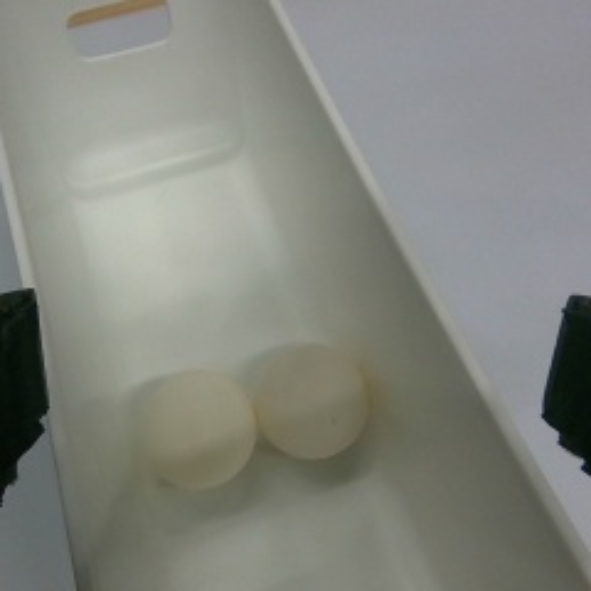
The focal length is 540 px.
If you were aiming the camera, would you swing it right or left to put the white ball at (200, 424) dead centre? left
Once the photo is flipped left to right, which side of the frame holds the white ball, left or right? right
